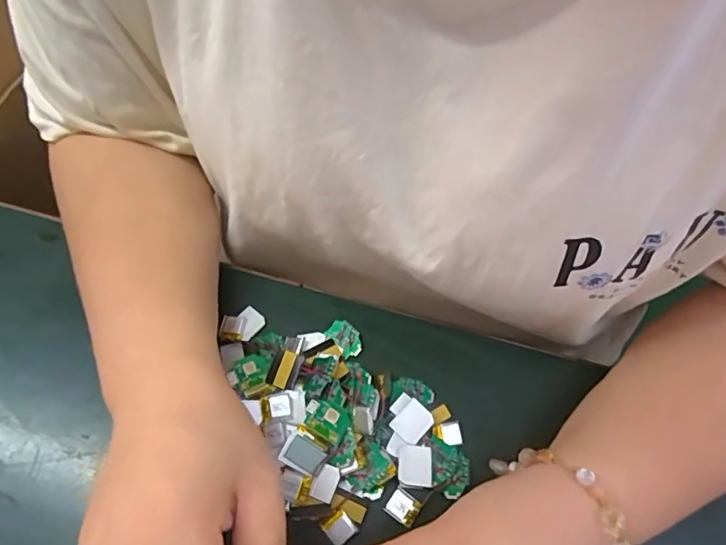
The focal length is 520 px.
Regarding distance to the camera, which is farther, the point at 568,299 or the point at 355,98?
the point at 568,299

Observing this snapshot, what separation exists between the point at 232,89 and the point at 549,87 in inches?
5.28

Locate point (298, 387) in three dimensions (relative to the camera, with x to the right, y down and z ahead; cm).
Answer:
(-3.8, 6.8, 30.7)

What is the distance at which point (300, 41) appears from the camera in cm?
19.9

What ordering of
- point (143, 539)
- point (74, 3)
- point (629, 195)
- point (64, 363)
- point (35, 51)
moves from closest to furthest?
point (143, 539), point (629, 195), point (74, 3), point (35, 51), point (64, 363)

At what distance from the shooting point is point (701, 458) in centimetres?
24.2

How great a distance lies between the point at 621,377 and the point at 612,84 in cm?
17.1

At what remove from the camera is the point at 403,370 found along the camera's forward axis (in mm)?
326

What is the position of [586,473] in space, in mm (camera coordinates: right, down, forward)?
(97, 87, 224)

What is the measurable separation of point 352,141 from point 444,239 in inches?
2.43

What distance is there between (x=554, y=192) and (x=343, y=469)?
0.180 metres

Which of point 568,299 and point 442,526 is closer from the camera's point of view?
point 442,526

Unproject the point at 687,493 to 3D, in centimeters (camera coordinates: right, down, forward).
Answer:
(14.9, 10.2, 23.8)

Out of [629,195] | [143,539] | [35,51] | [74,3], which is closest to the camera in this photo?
[143,539]

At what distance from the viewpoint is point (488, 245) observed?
23.3 cm

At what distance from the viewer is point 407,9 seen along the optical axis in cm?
20.4

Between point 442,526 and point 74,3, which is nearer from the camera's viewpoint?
point 442,526

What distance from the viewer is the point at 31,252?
14.44 inches

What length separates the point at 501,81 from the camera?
0.206 m

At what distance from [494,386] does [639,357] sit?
0.280ft

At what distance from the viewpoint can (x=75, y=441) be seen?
0.980ft

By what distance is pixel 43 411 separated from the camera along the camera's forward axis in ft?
1.007

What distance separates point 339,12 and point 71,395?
0.267m
